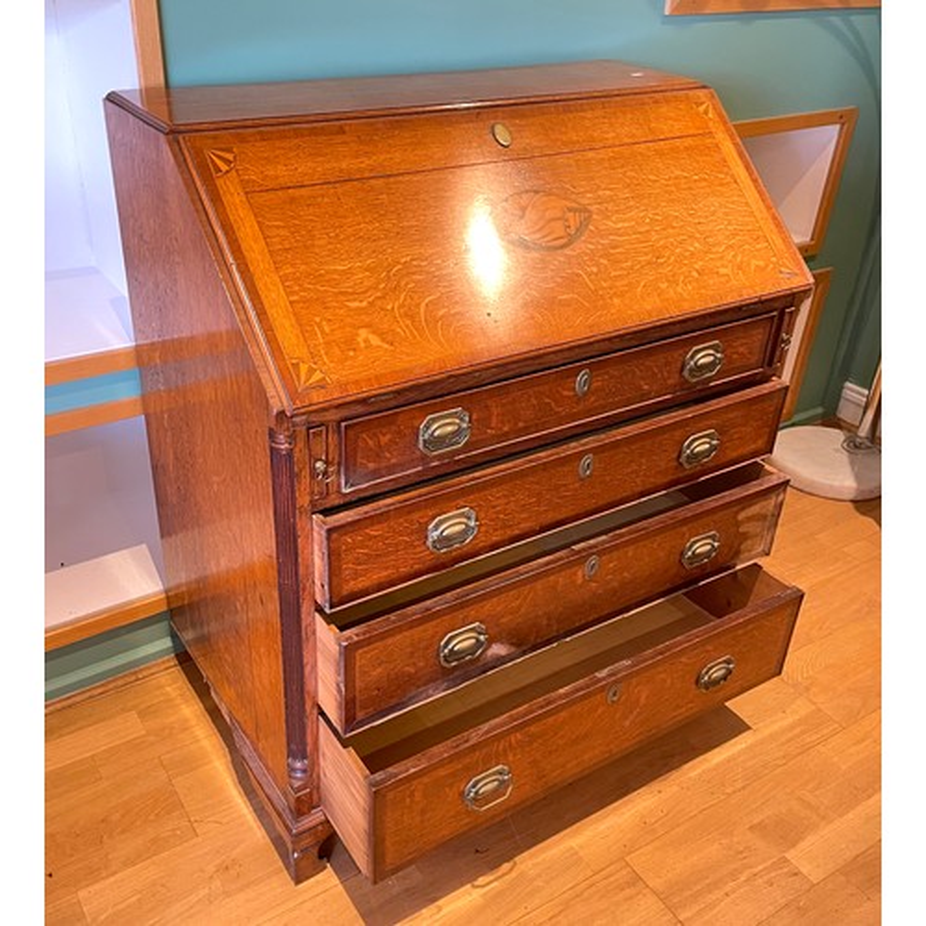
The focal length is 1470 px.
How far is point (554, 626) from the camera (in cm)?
231.2
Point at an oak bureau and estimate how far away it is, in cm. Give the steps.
Location: (456, 428)
Edges: (445, 78), (467, 828)
Size in pixels = √((467 − 445)² + (828 − 78)²) = 750 px
Physical size ≈ 112.7 cm
Distance from the camera = focal length × physical size / size in pixels = 1470 × 112.7 / 750 = 220.9 cm
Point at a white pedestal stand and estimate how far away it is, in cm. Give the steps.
Location: (834, 456)
Edges: (784, 473), (875, 443)
Size in pixels = √((875 − 784)² + (473 − 443)²) = 96 px
Physical size ≈ 22.6 cm
Distance from the camera = focal length × physical size / size in pixels = 1470 × 22.6 / 96 = 346.1 cm
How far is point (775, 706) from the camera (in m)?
2.75
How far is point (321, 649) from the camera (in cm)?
213.2
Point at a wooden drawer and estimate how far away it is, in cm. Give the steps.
Location: (549, 717)
Edges: (334, 821), (800, 599)
Size in pixels = √((800 − 334)² + (821 − 599)²) = 516 px
Physical size ≈ 82.3 cm
Distance from the camera = focal length × physical size / size in pixels = 1470 × 82.3 / 516 = 234.5 cm
